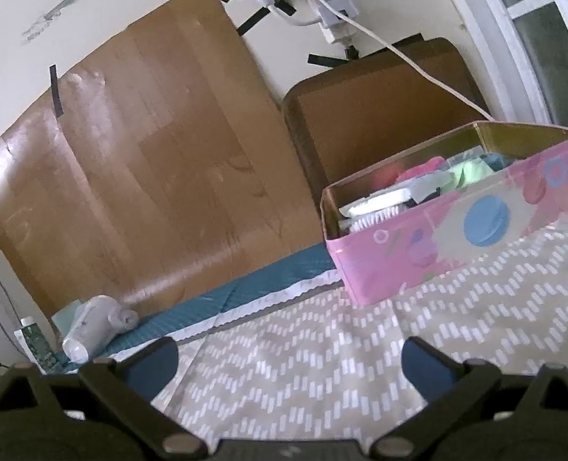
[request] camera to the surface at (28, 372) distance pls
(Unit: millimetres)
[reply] Around 67 millimetres.
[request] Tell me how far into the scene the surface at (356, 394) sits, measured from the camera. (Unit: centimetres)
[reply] Around 21.8 centimetres.
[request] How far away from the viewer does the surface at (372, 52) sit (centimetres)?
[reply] Around 56.0 centimetres.
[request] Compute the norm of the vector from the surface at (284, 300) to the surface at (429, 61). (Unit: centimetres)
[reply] Around 47.3 centimetres.
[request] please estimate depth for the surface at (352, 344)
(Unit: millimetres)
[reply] Around 269 millimetres.
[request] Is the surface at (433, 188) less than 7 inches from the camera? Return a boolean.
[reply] False
